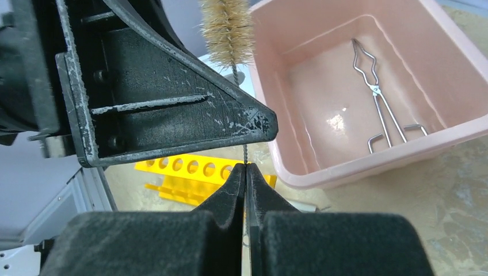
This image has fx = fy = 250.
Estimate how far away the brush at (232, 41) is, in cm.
12.5
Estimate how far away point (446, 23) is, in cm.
24.5
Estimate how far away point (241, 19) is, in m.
0.121
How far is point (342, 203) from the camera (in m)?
0.359
